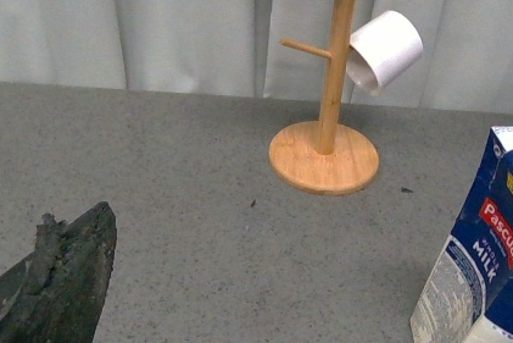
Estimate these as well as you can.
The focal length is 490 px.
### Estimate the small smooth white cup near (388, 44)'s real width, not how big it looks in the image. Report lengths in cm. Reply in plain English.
A gripper closing on the small smooth white cup near (388, 44) needs an opening of about 6.2 centimetres.

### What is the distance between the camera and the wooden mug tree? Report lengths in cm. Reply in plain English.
Relative to the camera, the wooden mug tree sits at a depth of 56.9 centimetres.

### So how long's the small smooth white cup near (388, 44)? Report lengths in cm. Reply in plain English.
Based on the photo, the length of the small smooth white cup near (388, 44) is estimated at 8.7 centimetres.

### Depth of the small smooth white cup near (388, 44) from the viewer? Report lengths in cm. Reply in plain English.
The small smooth white cup near (388, 44) lies at roughly 49.7 centimetres from the camera.

